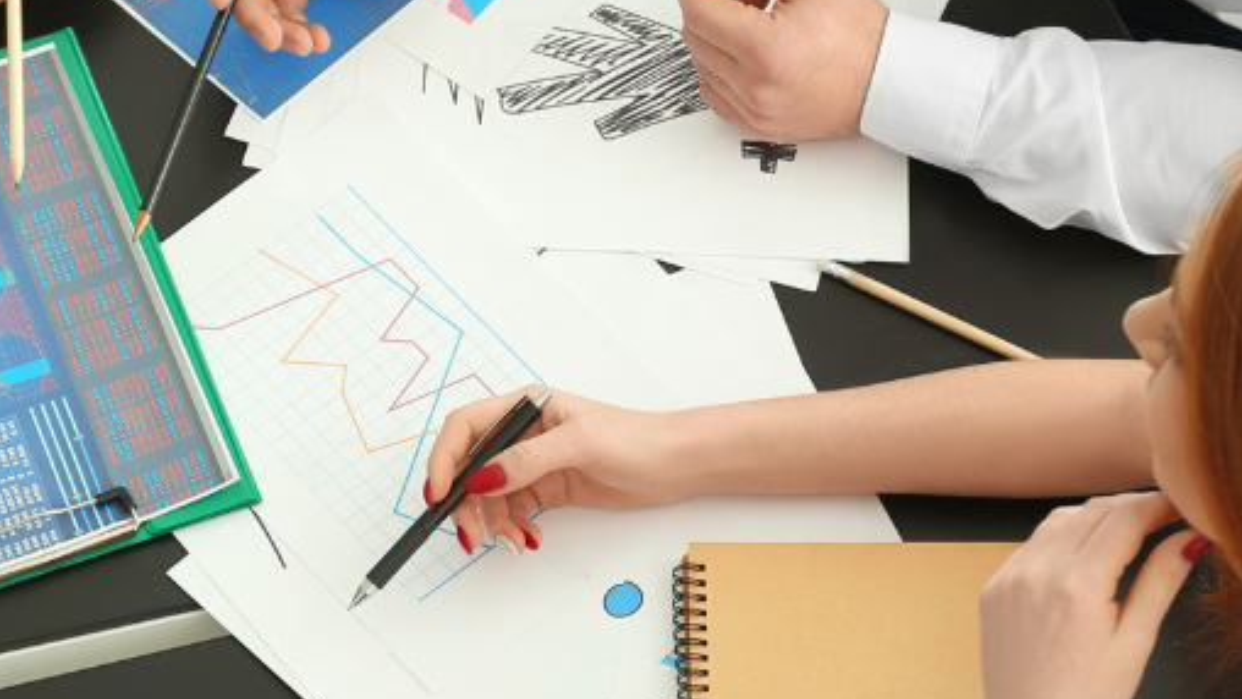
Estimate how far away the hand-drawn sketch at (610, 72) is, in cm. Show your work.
Edge pixels: (498, 105), (684, 42)
Physical size: about 12.4 cm
Size in the image = sqrt((684 - 498)^2 + (105 - 42)^2) = 196 px
Focal length: about 2350 px
Depth = focal length * physical size / size in the image = 2350 * 12.4 / 196 = 148.7 cm
